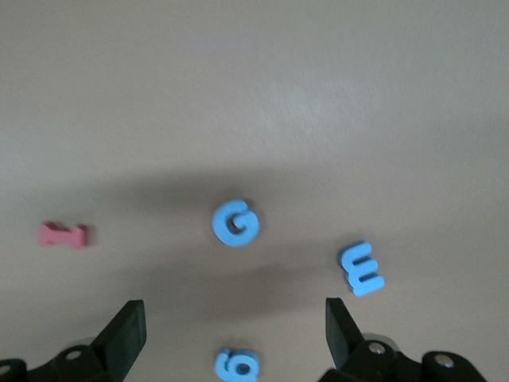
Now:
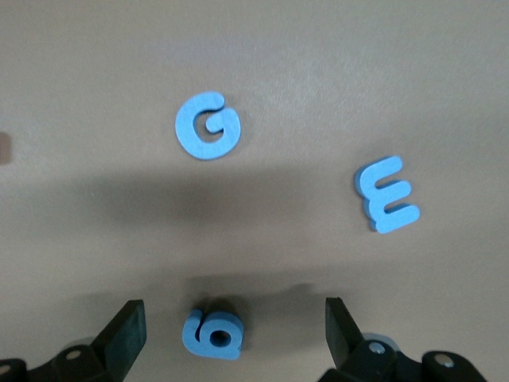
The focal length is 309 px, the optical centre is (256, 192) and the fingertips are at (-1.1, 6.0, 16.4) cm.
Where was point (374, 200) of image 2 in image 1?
[352, 273]
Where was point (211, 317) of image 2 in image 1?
[236, 353]
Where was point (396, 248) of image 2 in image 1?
[368, 304]
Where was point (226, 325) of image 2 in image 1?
[246, 359]
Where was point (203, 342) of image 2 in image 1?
[230, 372]
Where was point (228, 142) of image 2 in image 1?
[250, 235]
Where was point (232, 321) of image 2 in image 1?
[251, 356]
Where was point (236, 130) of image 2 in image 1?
[256, 228]
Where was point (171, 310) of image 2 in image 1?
[207, 349]
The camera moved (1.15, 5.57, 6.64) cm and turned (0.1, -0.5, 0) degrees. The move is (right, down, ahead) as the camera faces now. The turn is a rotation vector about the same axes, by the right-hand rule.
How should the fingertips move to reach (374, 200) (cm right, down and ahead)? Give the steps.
Match in image 1: (352, 273)
Lens distortion: small
Without the rotation = (352, 273) rotated by (-0.1, 0.5, 0) degrees = (355, 274)
Disparity in y = 274 - 200 = 74 px
Pixels from centre = 274 - 192 = 82 px
Depth = (focal length * move down - pixels from centre * move ahead) / disparity = (309 * 5.57 - 82 * 6.64) / 74 = (1721.13 - 544.48) / 74 = 1176.65 / 74 = 15.9 cm
Right of the camera = (x - centre x) * depth / focal length = (374 - 256) * 15.9 / 309 = 6.1 cm
Down from the camera = (y - centre y) * depth / focal length = (200 - 192) * 15.9 / 309 = 0.4 cm
Offset = (right, down, depth) - fingertips = (6.1, 0.4, 15.9) - (-1.1, 6.0, 16.4) = (7.2, -5.6, -0.5) cm
Between the fingers? no
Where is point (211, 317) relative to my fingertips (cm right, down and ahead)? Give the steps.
Match in image 1: (236, 353)
Lens distortion: small
Without the rotation = (236, 353) rotated by (-0.1, 0.5, 0) degrees = (239, 354)
Disparity in y = 354 - 317 = 37 px
Pixels from centre = 354 - 192 = 162 px
Depth = (focal length * move down - pixels from centre * move ahead) / disparity = (309 * 5.57 - 162 * 6.64) / 37 = (1721.13 - 1075.68) / 37 = 645.45 / 37 = 17.4 cm
Right of the camera = (x - centre x) * depth / focal length = (211 - 256) * 17.4 / 309 = -2.5 cm
Down from the camera = (y - centre y) * depth / focal length = (317 - 192) * 17.4 / 309 = 7.0 cm
Offset = (right, down, depth) - fingertips = (-2.5, 7.0, 17.4) - (-1.1, 6.0, 16.4) = (-1.4, 1.0, 1.0) cm
Between the fingers? maybe
